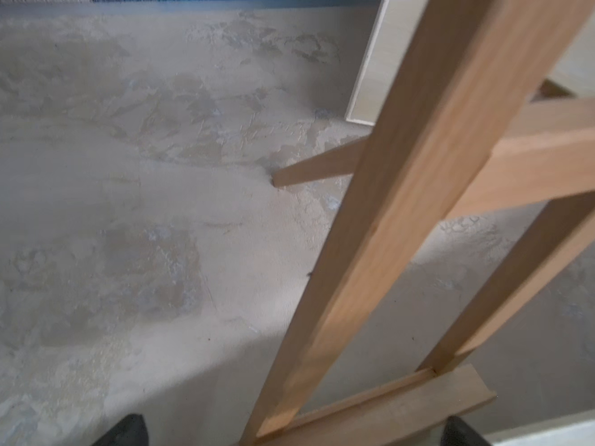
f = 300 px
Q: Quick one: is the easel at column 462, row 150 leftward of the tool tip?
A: no
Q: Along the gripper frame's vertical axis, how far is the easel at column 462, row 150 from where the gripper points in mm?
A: up by 79 millimeters
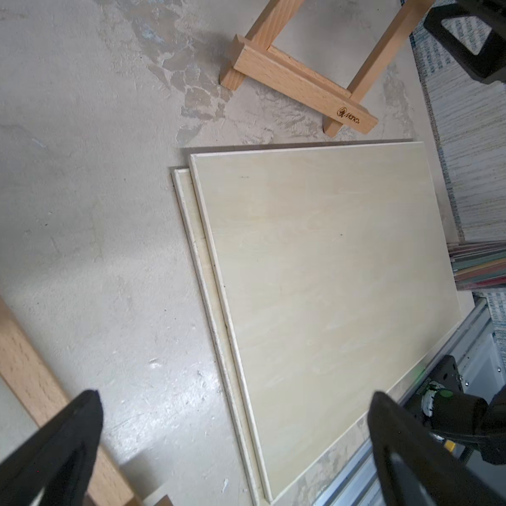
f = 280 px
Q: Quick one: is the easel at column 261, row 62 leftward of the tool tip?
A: no
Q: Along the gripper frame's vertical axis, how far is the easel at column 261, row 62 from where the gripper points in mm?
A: up by 112 millimeters
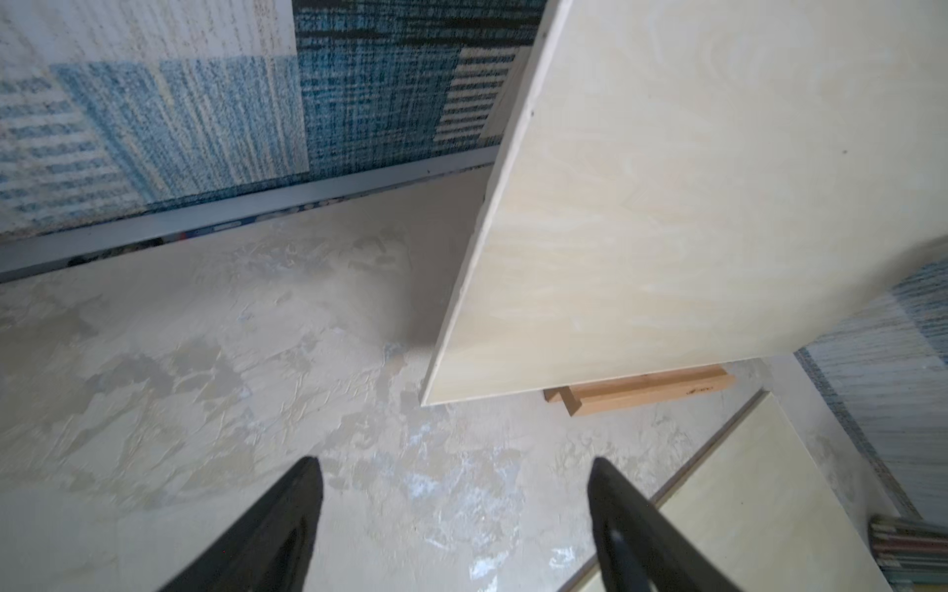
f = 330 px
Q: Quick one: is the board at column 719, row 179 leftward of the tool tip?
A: no
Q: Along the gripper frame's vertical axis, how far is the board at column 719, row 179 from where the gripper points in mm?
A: up by 62 millimeters
